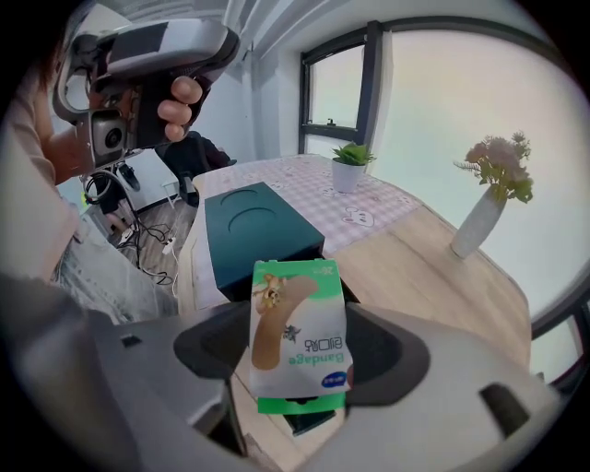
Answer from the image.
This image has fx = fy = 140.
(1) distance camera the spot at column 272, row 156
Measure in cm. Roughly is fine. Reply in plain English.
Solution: That's 176 cm.
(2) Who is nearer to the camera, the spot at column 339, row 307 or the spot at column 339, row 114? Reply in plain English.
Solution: It looks like the spot at column 339, row 307 is nearer.
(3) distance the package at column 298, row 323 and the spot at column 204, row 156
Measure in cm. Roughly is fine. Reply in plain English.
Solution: Just about 132 cm.
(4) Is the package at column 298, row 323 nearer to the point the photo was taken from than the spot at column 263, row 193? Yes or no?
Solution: yes
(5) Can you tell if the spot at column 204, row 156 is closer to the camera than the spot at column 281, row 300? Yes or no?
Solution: no
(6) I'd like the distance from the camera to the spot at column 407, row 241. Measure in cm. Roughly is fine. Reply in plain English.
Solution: About 28 cm.
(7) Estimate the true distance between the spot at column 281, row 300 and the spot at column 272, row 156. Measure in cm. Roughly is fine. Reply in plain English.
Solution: I'd say 205 cm.
